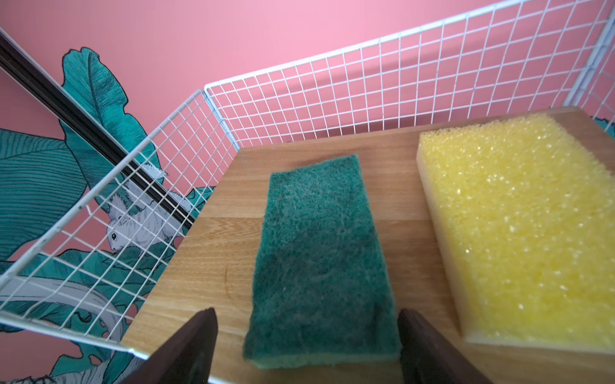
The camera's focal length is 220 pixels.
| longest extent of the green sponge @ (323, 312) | 0.110 meters |
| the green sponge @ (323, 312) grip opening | 0.068 meters |
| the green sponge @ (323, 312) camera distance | 0.095 meters |
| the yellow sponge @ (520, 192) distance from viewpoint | 0.100 meters |
